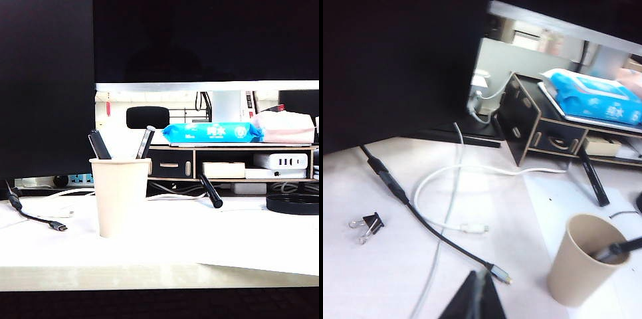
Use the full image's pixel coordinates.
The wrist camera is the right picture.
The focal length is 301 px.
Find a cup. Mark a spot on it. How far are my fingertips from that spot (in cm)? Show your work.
Where the fingertips would meet: pixel (481, 281), depth ≈ 9.5 cm
Cup: pixel (586, 260), depth ≈ 30.8 cm
Ahead = object depth - fingertip depth = 30.8 - 9.5 = 21.3 cm
Right of the fingertips ≈ 8.6 cm
Down from the fingertips ≈ 6.4 cm
Distance = sqrt(ahead^2 + right^2 + down^2) = sqrt(21.3^2 + 8.6^2 + 6.4^2) = 23.8 cm
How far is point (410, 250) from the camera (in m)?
0.355
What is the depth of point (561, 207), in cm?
51.5
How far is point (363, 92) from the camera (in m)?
0.372
